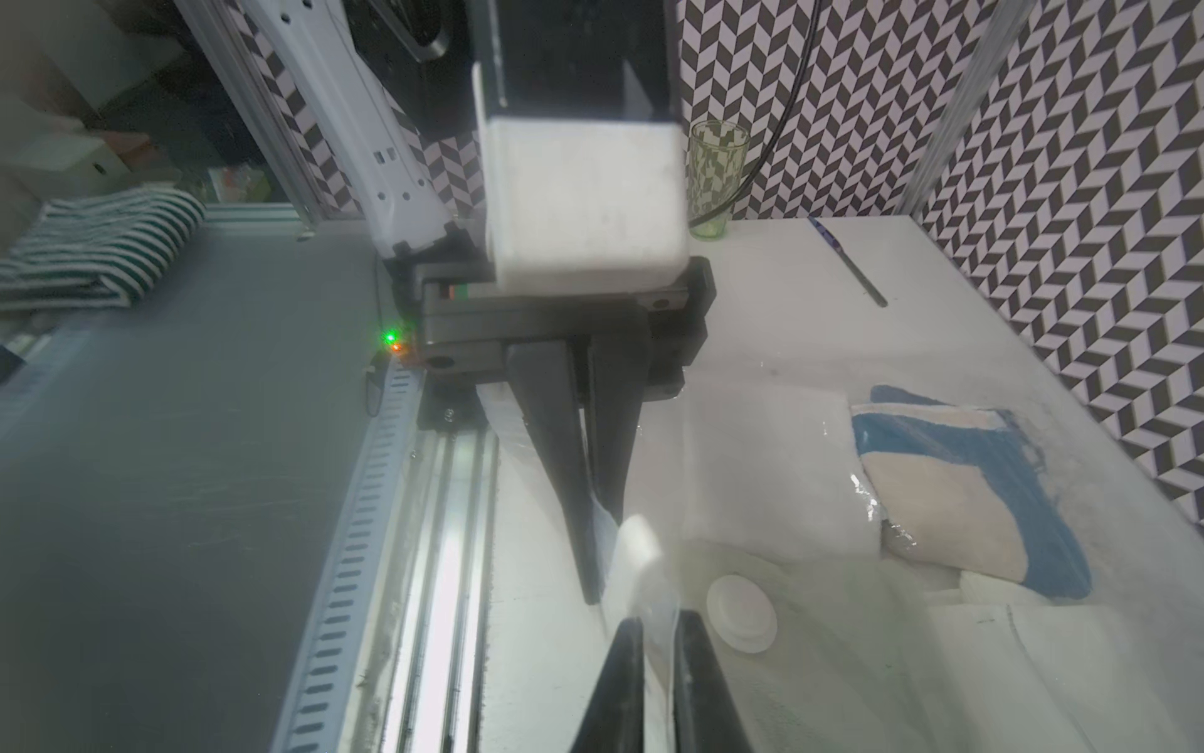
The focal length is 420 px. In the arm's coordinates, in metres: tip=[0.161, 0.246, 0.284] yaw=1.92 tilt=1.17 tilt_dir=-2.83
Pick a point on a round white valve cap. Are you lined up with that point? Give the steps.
Round white valve cap: at (742, 613)
Spot straight below the gripper: (584, 723)
Offset right in the image ~ 0.121 m
Offset up in the image ~ 0.068 m
Image right, in the arm's axes = (cos(yaw), sin(yaw)) = (cos(1.92), sin(1.92)) = (-0.342, 0.940)
Image up, in the arm's axes = (-sin(yaw), cos(yaw)) = (-0.940, -0.342)
Move = offset right * image right + offset up * image up = 0.121 * (-0.342, 0.940) + 0.068 * (-0.940, -0.342) = (-0.105, 0.090) m
New position = tip + move = (0.161, 0.246) + (-0.105, 0.090) = (0.056, 0.336) m
Distance to move = sqrt((-0.105)**2 + 0.090**2) = 0.138 m
Lined up (within 0.02 m)? 0.138 >= 0.02, so no
